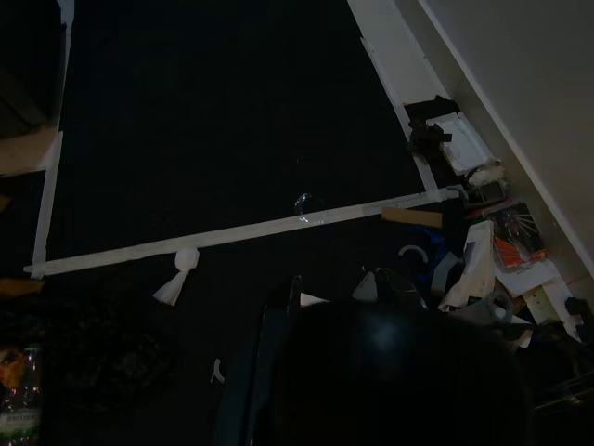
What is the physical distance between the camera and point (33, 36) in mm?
1004

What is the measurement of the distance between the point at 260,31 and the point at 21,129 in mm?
727

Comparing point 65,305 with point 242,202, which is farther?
point 242,202

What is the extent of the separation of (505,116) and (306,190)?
18.75 inches

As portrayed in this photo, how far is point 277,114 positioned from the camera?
1011 mm

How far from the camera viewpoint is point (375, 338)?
101 millimetres

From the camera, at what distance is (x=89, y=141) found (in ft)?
3.232

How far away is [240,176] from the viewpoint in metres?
0.925

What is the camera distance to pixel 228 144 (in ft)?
3.179

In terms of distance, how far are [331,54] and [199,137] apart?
47.2 centimetres

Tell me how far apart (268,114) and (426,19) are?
52.8cm

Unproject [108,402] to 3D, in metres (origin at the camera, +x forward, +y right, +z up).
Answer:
(0.692, -0.350, -0.330)

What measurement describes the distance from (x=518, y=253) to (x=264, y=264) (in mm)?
519

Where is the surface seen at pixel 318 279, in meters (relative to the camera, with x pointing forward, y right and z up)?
(0.800, 0.043, -0.117)

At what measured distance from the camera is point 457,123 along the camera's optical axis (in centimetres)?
94.8

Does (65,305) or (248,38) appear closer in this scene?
(65,305)

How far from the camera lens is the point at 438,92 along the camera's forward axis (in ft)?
3.379

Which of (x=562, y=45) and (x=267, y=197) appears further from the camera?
(x=267, y=197)

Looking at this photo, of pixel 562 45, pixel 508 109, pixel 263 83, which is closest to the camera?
pixel 562 45

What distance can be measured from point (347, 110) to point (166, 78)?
52.8cm

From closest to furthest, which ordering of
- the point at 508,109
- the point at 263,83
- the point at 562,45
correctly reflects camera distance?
the point at 562,45 → the point at 508,109 → the point at 263,83

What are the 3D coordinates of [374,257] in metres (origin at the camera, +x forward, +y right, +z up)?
(0.817, 0.165, -0.074)

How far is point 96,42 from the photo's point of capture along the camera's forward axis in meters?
1.159
